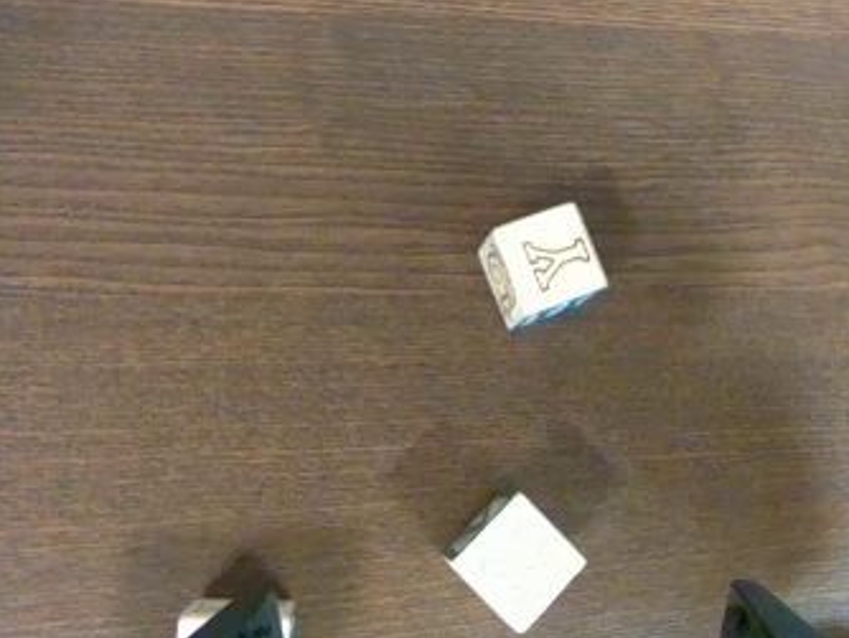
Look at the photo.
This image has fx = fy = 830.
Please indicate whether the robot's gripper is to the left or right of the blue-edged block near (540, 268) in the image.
left

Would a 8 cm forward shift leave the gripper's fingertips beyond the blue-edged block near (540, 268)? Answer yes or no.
no

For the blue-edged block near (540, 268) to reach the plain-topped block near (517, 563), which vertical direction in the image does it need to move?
down

